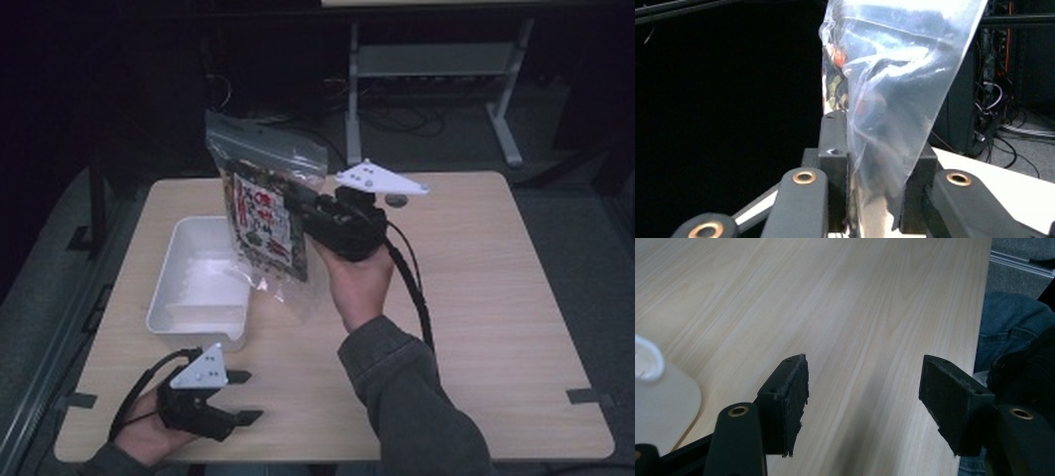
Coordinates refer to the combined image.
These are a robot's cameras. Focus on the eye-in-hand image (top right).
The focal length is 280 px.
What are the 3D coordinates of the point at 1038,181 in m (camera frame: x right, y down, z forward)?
(0.301, 0.097, 0.448)

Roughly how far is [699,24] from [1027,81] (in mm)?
1658

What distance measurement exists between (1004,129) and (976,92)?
405 mm

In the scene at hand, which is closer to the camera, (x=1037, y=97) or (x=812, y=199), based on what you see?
(x=812, y=199)

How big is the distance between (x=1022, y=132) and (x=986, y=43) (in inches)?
21.20

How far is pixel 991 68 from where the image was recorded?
1.572 m

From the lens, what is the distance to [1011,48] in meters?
1.615

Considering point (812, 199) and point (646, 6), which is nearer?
point (812, 199)

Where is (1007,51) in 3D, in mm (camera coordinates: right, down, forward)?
(922, -385, 1617)

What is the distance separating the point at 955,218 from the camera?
0.204 ft

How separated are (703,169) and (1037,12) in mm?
1682

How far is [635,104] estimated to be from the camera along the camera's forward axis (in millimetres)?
805

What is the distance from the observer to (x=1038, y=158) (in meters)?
1.444

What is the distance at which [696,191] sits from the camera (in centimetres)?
96.6

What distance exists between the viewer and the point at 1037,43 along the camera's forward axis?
1.475m

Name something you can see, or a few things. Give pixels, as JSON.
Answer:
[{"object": "clear plastic bag", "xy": [899, 78]}]

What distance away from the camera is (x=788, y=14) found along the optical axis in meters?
1.133

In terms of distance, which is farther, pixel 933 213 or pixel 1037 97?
pixel 1037 97
